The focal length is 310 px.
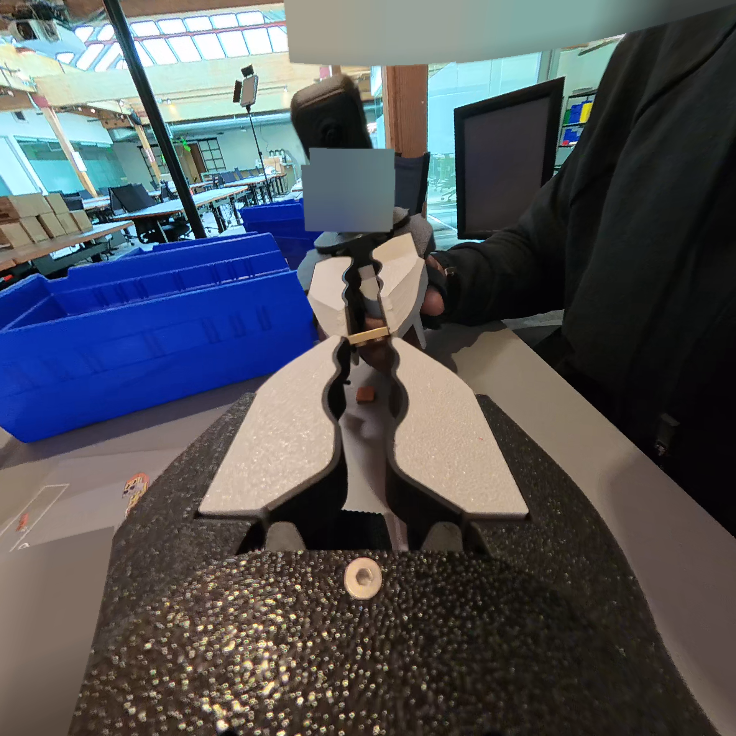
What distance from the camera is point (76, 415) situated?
27.2cm

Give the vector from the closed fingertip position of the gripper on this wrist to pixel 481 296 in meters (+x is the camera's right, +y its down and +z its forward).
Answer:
(0.125, -0.067, 0.196)

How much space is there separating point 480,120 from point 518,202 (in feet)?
0.690

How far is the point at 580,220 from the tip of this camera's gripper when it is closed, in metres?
0.270

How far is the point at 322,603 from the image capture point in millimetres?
46

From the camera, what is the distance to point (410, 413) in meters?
0.086

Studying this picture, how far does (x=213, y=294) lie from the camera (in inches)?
10.03

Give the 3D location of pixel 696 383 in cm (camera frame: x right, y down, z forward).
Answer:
(18.1, 0.9, 17.0)

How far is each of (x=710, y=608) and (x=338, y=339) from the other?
0.201m

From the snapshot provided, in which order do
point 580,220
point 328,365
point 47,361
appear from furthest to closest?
1. point 580,220
2. point 47,361
3. point 328,365

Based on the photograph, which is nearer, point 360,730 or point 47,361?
point 360,730

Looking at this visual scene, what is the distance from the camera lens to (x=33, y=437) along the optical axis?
26.8 centimetres

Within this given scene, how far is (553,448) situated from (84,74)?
7.802 metres

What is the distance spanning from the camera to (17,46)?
12.961 ft

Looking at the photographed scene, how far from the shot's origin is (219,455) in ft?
0.241

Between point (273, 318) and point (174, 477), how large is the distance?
0.767 feet

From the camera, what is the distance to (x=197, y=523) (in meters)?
0.060

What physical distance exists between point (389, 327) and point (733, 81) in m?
0.222

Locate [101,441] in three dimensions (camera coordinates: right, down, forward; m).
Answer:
(-0.228, 0.063, 0.264)

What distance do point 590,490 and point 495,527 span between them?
0.568 ft

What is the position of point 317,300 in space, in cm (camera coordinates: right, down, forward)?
(-2.8, -3.7, 16.9)

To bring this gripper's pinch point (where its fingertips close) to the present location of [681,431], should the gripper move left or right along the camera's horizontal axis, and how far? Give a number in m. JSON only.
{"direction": "right", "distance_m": 0.184}

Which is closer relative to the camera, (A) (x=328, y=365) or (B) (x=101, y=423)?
(A) (x=328, y=365)

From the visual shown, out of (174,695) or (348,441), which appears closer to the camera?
(174,695)

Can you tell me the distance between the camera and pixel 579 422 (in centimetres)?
23.0

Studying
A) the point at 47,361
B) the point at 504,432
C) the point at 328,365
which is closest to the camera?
the point at 504,432

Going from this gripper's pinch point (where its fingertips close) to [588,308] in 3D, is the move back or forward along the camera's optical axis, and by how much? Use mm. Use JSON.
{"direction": "forward", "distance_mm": 100}
